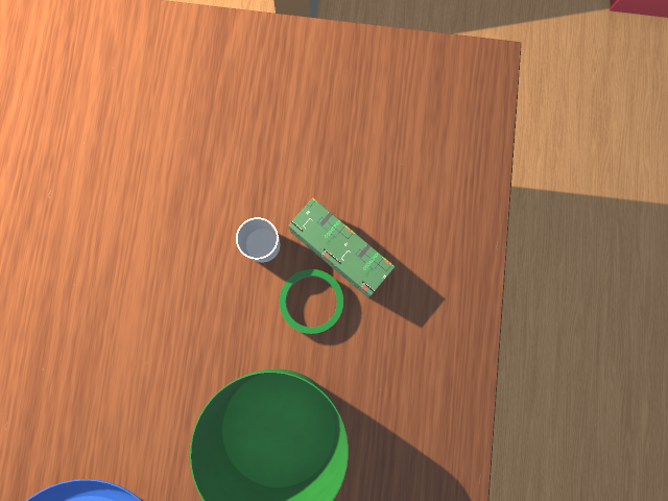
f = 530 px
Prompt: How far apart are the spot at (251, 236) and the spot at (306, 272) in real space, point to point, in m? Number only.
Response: 0.105

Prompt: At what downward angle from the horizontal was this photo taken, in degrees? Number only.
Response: 83

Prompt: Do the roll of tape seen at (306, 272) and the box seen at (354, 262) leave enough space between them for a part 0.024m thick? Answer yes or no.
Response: No.

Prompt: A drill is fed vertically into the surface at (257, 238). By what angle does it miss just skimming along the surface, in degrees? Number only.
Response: 89

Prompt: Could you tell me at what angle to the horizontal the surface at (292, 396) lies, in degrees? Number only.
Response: 0

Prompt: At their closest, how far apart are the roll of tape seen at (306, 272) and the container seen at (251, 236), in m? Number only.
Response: 0.039

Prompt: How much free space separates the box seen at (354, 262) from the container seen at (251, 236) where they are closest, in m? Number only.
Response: 0.018

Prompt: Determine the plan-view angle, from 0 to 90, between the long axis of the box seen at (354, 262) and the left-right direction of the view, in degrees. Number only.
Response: 40

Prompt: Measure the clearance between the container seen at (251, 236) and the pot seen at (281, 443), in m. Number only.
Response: 0.151

